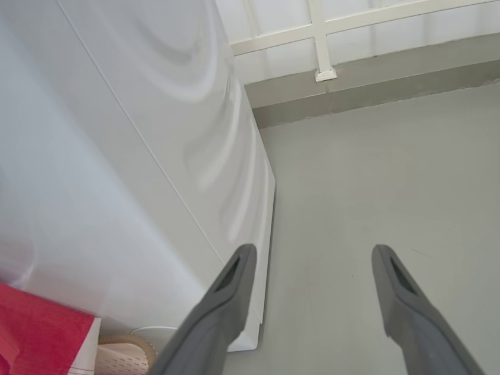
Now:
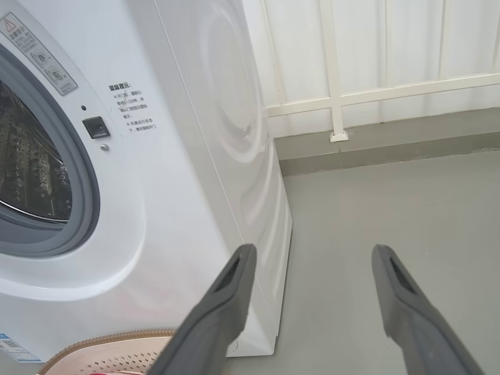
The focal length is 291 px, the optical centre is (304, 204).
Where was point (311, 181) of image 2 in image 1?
[294, 130]
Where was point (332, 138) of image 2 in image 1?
[317, 76]
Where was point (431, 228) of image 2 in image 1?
[441, 177]
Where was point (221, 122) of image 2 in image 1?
[132, 32]
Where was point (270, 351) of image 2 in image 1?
[253, 345]
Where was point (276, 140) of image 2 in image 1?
[248, 84]
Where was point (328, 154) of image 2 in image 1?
[313, 96]
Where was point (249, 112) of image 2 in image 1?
[193, 28]
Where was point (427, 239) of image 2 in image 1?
[436, 191]
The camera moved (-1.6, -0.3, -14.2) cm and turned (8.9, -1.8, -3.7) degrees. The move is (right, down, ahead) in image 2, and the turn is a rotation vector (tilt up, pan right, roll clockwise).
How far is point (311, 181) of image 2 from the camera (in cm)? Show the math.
Same point in image 1: (294, 130)
Lens distortion: small
Without the rotation = (294, 130) rotated by (-8.9, 1.8, 3.7) degrees = (307, 176)
Parallax in y = 176 - 181 = -5 px, too small to triangulate
Depth by eye ≈ 111.2 cm
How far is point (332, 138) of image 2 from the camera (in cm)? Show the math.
Same point in image 1: (317, 76)
Lens distortion: small
Without the rotation = (317, 76) rotated by (-8.9, 1.8, 3.7) degrees = (332, 128)
Parallax in y = 128 - 138 = -10 px
Pixels from centre = 128 - 204 = -76 px
Depth = (focal length × move down - pixels from centre × move ahead) / parallax = (291 × (-0.3) - (-76) × (-14.2)) / (-10) = (-87.3 - 1079.2) / (-10) = -1166.5 / (-10) = 116.7 cm
